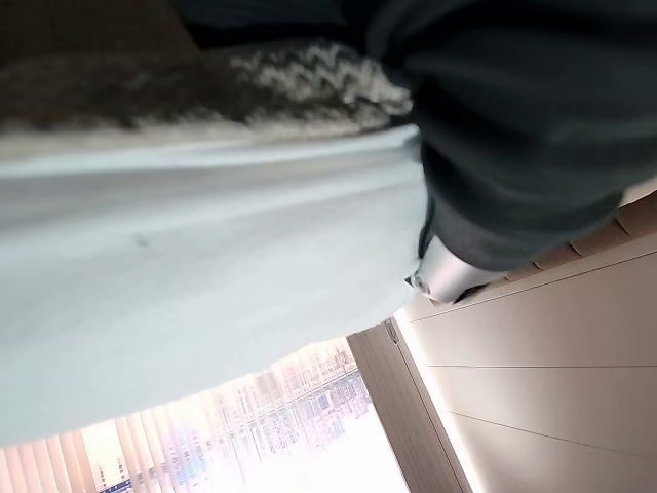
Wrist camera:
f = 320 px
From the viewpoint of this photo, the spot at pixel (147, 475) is 1430 millimetres away.
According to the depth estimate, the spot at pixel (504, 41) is 105 millimetres from the camera.
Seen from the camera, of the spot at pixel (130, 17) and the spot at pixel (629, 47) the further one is the spot at pixel (130, 17).
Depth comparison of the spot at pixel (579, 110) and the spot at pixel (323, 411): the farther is the spot at pixel (323, 411).
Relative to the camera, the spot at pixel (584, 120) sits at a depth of 111 millimetres.
